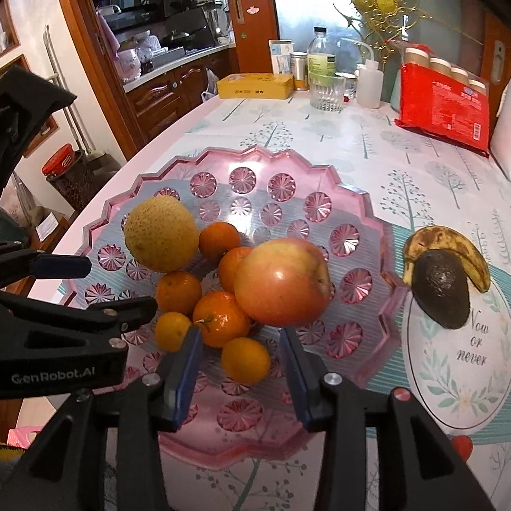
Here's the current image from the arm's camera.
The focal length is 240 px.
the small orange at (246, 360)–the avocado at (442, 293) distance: 173 mm.
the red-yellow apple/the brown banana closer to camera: The red-yellow apple.
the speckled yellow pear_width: 58 mm.
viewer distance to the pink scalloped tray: 172 mm.
